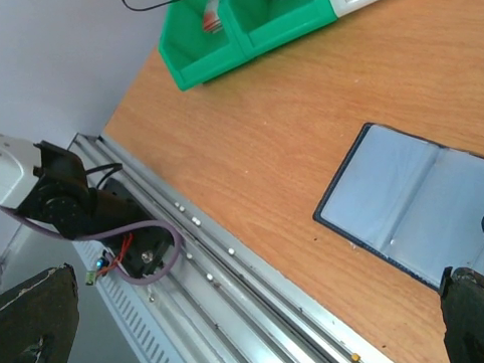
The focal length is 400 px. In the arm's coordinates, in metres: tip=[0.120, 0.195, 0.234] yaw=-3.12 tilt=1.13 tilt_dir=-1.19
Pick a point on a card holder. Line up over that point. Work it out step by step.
Card holder: at (409, 197)
Going straight down, the gripper lands at: (470, 353)
Gap right in the image ~ -0.015 m
Gap up in the image ~ 0.109 m
Image right, in the arm's axes = (cos(yaw), sin(yaw)) = (cos(-3.12), sin(-3.12)) = (-1.000, -0.022)
Image up, in the arm's axes = (-sin(yaw), cos(yaw)) = (0.022, -1.000)
Move = gap right * image right + gap up * image up = -0.015 * (-1.000, -0.022) + 0.109 * (0.022, -1.000) = (0.017, -0.109) m
Target = tip + move = (0.120, 0.195) + (0.017, -0.109) = (0.137, 0.086) m
Distance to move = sqrt(0.017**2 + (-0.109)**2) = 0.110 m
Already lined up (within 0.02 m)? 0.110 >= 0.02, so no
